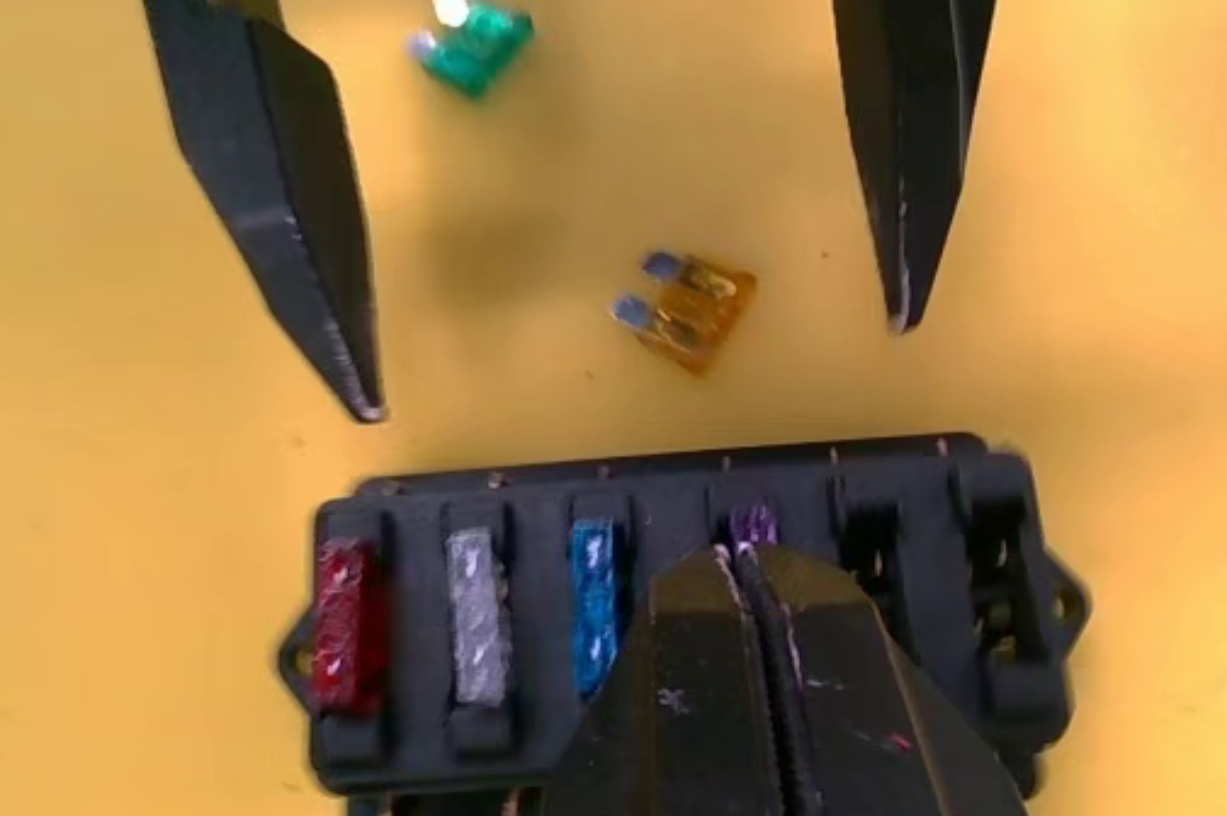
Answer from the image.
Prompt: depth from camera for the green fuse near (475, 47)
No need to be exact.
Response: 16 centimetres

